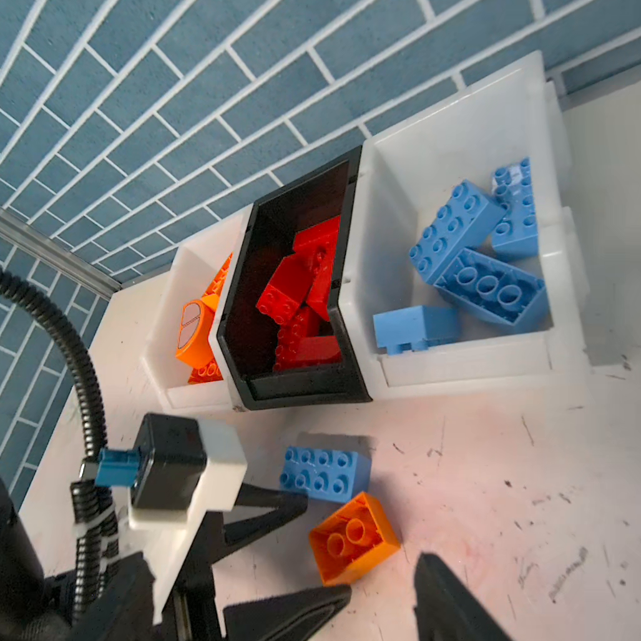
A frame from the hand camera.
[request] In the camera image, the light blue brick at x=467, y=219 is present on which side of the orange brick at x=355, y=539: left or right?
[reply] Right
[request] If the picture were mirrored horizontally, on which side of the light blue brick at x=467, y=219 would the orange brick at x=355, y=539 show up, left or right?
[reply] Right
